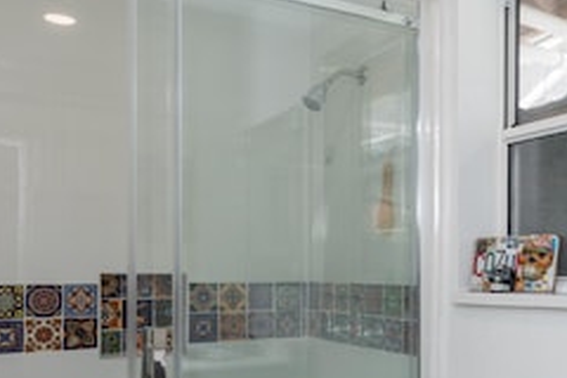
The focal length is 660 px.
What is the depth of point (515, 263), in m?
1.782
